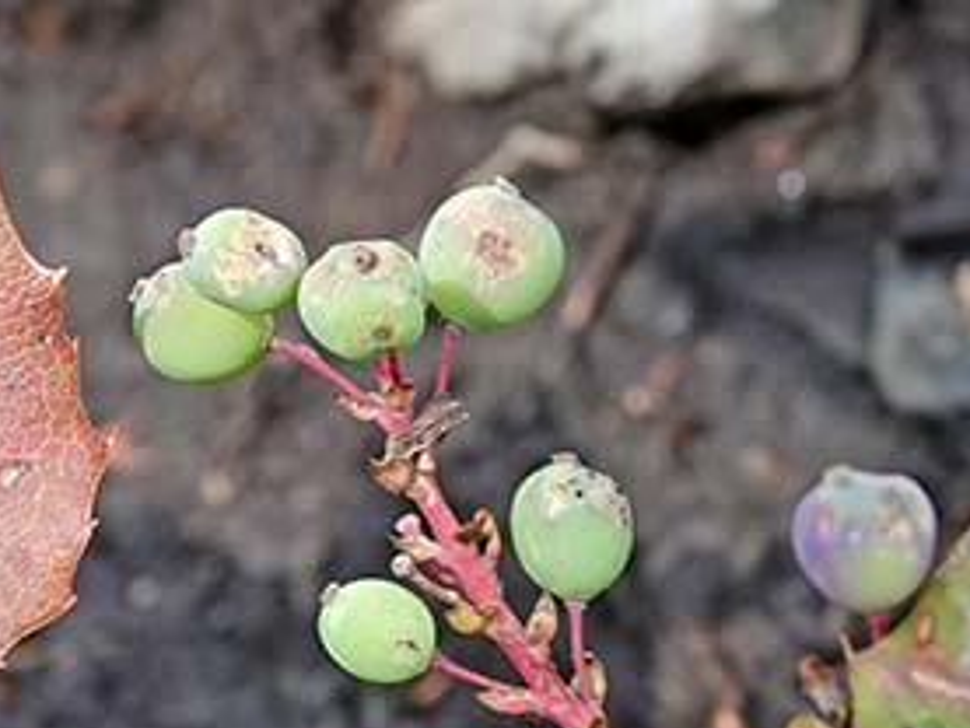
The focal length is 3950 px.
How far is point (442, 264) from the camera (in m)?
0.21
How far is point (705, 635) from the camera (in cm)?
31.2
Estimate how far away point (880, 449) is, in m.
0.32
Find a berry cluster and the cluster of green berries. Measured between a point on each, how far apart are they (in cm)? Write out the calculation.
Berry cluster: pixel (576, 568), depth: about 20.8 cm
Cluster of green berries: pixel (344, 285), depth: about 20.7 cm
Offset across the image: about 1.9 cm
Depth offset = 20.8 - 20.7 = 0.1 cm
Straight-line distance = sqrt(offset across the image^2 + depth offset^2) = sqrt(1.9^2 + 0.1^2) = 1.9 cm
